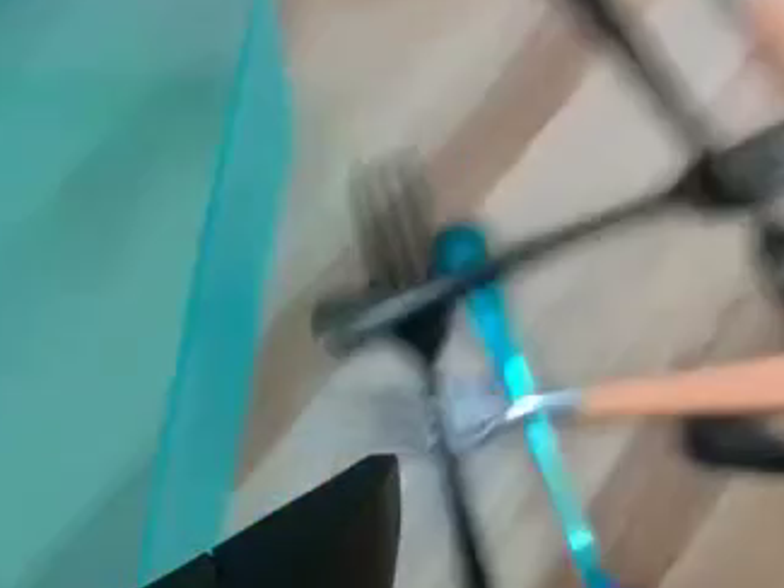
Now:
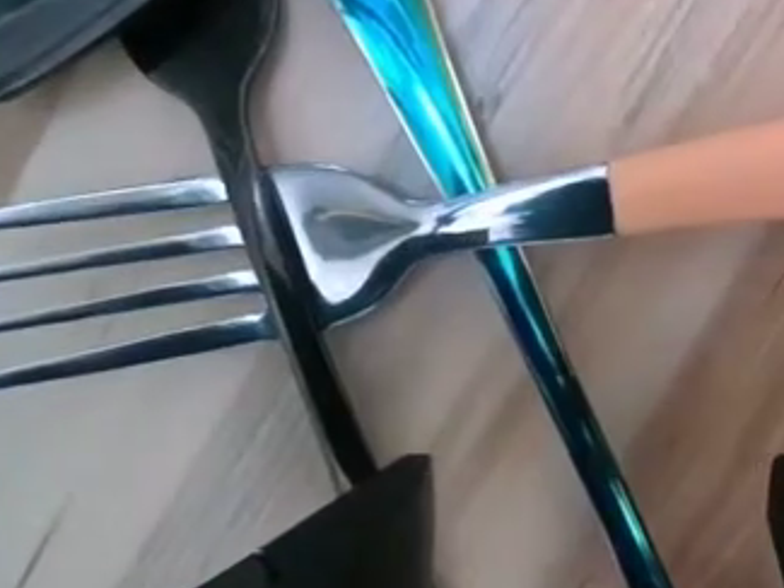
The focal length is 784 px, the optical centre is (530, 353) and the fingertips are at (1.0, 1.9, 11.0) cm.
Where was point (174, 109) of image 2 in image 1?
[404, 359]
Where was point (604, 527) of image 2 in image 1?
[572, 546]
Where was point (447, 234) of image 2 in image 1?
[515, 411]
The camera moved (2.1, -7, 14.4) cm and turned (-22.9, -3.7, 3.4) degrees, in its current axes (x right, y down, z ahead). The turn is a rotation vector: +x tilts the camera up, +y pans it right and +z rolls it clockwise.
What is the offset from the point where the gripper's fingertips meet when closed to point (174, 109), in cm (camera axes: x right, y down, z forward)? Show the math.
Same point in image 1: (404, 359)
Lens distortion: small
Without the rotation = (404, 359) rotated by (22.9, 3.7, -3.4) degrees = (439, 37)
Disparity in x = 439 - 174 = 265 px
Pixels from centre = 439 - 530 = -91 px
Depth = (focal length * move right - pixels from centre * move ahead) / disparity = (784 * 2.1 - (-91) * 14.4) / 265 = (1646.4 - (-1310.4)) / 265 = 2956.8 / 265 = 11.2 cm
Right of the camera = (x - centre x) * depth / focal length = (174 - 530) * 11.2 / 784 = -5.1 cm
Down from the camera = (y - centre y) * depth / focal length = (109 - 353) * 11.2 / 784 = -3.5 cm
From the fingertips = (right, down, depth) - fingertips = (-5.1, -3.5, 11.2) - (1.0, 1.9, 11.0) = (-6.1, -5.4, 0.2) cm
If I closed now, would that point be between the fingertips? no
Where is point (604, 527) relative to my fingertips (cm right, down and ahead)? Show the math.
Same point in image 1: (572, 546)
Lens distortion: small
Without the rotation = (572, 546) rotated by (22.9, 3.7, -3.4) degrees = (625, 224)
Disparity in y = 224 - 527 = -303 px
Pixels from centre = 224 - 353 = -129 px
Depth = (focal length * move down - pixels from centre * move ahead) / disparity = (784 * (-7) - (-129) * 14.4) / (-303) = (-5488 - (-1857.6)) / (-303) = -3630.4 / (-303) = 12.0 cm
Right of the camera = (x - centre x) * depth / focal length = (604 - 530) * 12.0 / 784 = 1.1 cm
Down from the camera = (y - centre y) * depth / focal length = (527 - 353) * 12.0 / 784 = 2.7 cm
From the fingertips = (right, down, depth) - fingertips = (1.1, 2.7, 12.0) - (1.0, 1.9, 11.0) = (0.1, 0.8, 1.0) cm
If I closed now, would that point be between the fingertips? maybe
